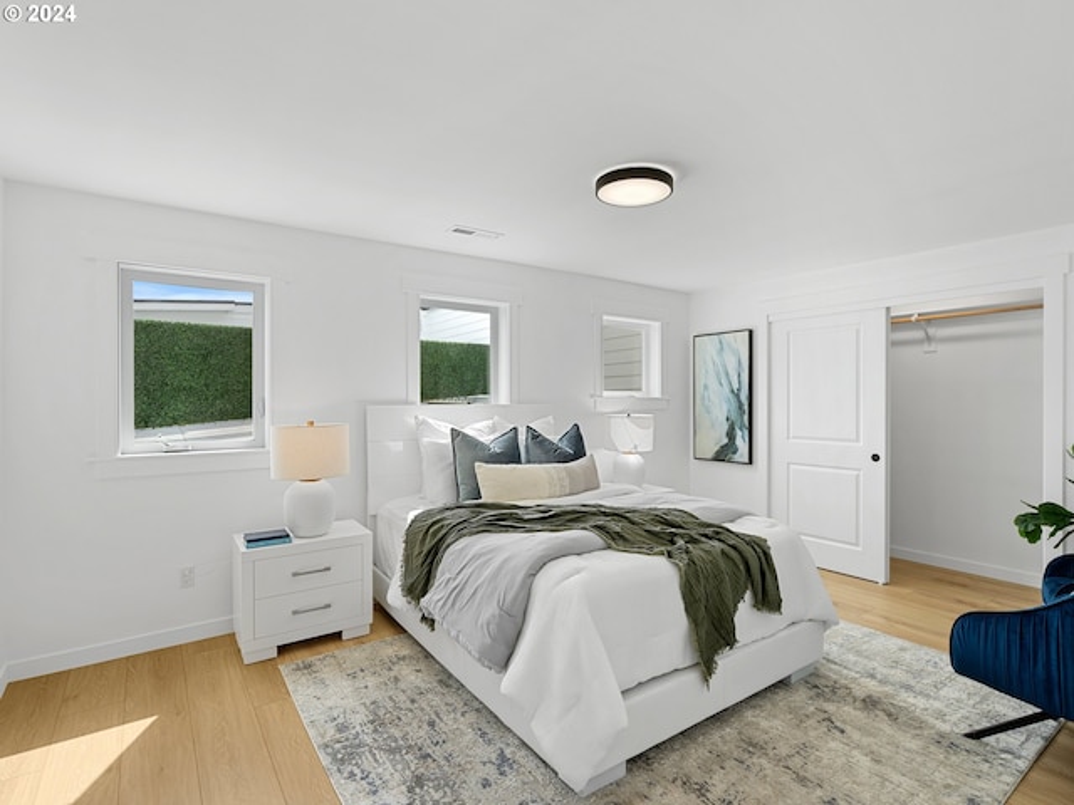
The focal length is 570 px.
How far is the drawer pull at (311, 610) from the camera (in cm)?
303.5
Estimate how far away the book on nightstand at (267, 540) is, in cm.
309.9
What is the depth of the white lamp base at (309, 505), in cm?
311.9
